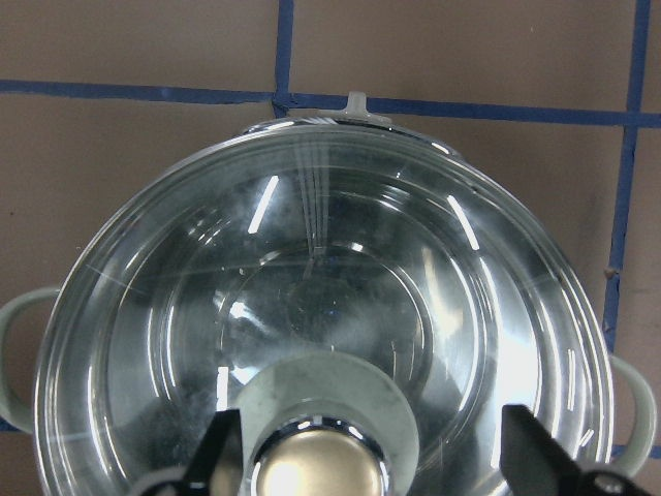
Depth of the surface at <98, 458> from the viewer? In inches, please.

Maybe 8.2 in.

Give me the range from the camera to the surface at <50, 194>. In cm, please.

32.9 cm, roughly.

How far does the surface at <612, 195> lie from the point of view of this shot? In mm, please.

The surface at <612, 195> sits about 332 mm away.

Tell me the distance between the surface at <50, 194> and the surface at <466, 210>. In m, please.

approx 0.280 m

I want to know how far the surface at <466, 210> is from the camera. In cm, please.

About 20.9 cm.

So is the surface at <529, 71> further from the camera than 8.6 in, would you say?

yes

